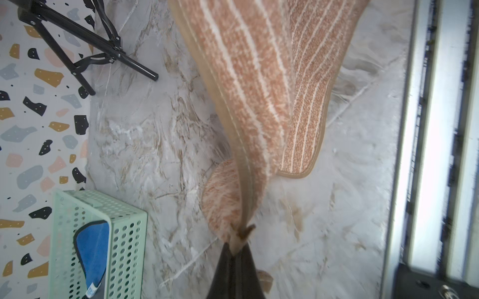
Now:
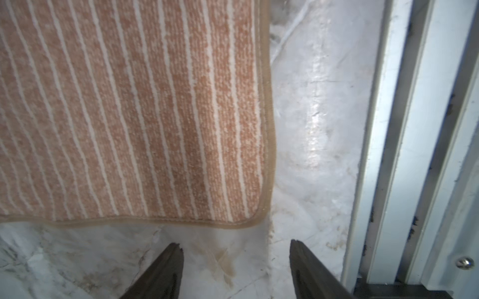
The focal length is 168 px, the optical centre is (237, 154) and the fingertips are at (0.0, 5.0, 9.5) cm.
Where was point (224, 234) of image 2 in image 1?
[302, 196]
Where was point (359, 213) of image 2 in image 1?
[397, 199]
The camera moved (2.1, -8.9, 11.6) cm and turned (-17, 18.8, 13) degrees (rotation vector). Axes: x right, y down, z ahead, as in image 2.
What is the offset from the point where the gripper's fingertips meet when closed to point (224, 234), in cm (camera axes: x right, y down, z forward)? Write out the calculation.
Match in image 1: (302, 196)
Lens distortion: small
With the camera's turn undone = (302, 196) rotated by (17, -18.8, -13) degrees = (245, 136)
Parallax in y = 136 - 234 = -98 px
Pixels from centre = 136 - 154 = -18 px
Depth = (focal length · move down - pixels from centre · move ahead) / parallax = (168 · (-8.9) - (-18) · 11.6) / (-98) = (-1495.2 - (-208.8)) / (-98) = -1286.4 / (-98) = 13.1 cm
Right of the camera ≈ -1.0 cm
Down from the camera ≈ 5.9 cm
Offset = (right, down, depth) - fingertips = (-1.0, 5.9, 13.1) - (0.0, 5.0, 9.5) = (-1.0, 0.9, 3.6) cm
If I closed now, would that point be between the fingertips? no
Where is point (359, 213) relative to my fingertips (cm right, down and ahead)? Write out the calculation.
Match in image 1: (397, 199)
Lens distortion: small
With the camera's turn undone = (397, 199) rotated by (17, -18.8, -13) degrees = (314, 120)
Parallax in y = 120 - 213 = -93 px
Pixels from centre = 120 - 154 = -34 px
Depth = (focal length · move down - pixels from centre · move ahead) / parallax = (168 · (-8.9) - (-34) · 11.6) / (-93) = (-1495.2 - (-394.4)) / (-93) = -1100.8 / (-93) = 11.8 cm
Right of the camera ≈ 8.6 cm
Down from the camera ≈ 3.9 cm
Offset = (right, down, depth) - fingertips = (8.6, 3.9, 11.8) - (0.0, 5.0, 9.5) = (8.6, -1.1, 2.3) cm
If I closed now, would that point be between the fingertips? no
